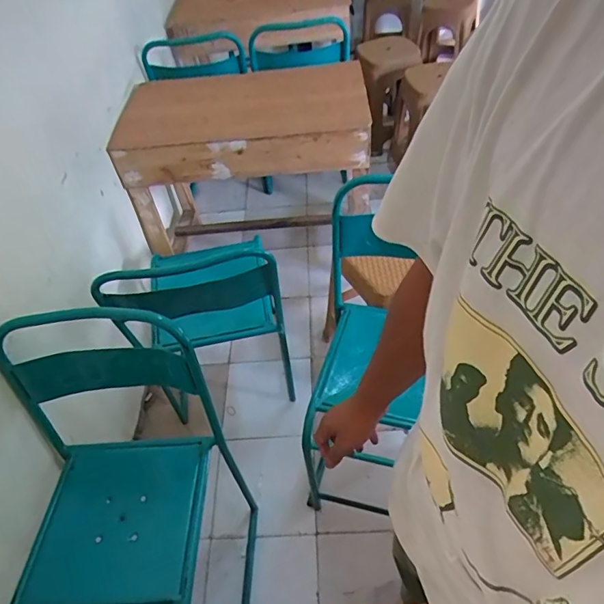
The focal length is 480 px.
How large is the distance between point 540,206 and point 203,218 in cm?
202.7

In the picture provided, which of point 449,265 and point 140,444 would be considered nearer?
point 449,265

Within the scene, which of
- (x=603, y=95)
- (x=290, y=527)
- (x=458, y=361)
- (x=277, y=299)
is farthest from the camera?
(x=290, y=527)

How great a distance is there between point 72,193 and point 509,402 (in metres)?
1.18

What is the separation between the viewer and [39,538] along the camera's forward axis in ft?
3.21

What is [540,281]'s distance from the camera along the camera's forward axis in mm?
245

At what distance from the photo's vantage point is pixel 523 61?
0.818 ft

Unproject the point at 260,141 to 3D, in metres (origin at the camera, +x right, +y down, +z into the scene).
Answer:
(-0.121, -0.469, 1.414)

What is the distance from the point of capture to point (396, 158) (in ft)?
7.57

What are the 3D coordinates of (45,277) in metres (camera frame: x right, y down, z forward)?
(-0.569, -0.055, 1.071)

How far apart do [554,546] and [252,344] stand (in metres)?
1.47

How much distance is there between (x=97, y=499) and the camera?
101.9cm

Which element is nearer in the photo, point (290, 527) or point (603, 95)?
point (603, 95)

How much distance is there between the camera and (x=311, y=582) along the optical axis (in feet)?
4.05

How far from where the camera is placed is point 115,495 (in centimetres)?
103.4

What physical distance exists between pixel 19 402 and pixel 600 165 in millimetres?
1039

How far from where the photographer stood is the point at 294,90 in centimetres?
144.1

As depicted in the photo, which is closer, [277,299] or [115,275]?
[115,275]

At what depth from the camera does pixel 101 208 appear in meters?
1.34

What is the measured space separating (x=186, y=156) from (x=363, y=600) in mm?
1278

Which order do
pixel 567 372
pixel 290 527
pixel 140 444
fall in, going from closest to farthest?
pixel 567 372 < pixel 140 444 < pixel 290 527

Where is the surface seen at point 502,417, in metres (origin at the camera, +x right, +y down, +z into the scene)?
(0.123, 0.071, 0.297)

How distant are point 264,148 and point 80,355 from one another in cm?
80.2
